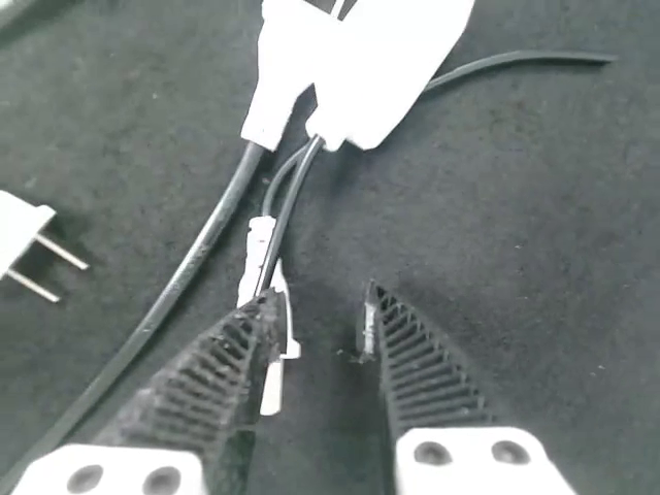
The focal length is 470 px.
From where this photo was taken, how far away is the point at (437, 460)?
about 77mm
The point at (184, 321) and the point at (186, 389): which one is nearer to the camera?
the point at (186, 389)
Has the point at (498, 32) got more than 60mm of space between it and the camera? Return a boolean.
true
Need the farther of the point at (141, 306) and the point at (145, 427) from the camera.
the point at (141, 306)
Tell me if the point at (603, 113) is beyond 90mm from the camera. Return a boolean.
true
